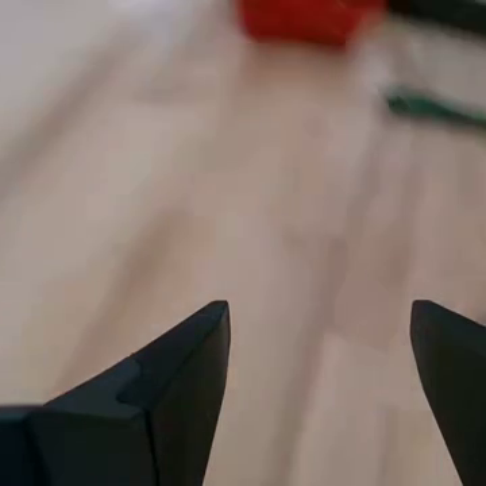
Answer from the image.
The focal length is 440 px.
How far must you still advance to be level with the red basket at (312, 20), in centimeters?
40.3

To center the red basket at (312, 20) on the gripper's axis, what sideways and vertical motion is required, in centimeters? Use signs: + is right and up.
(1.7, 12.1)

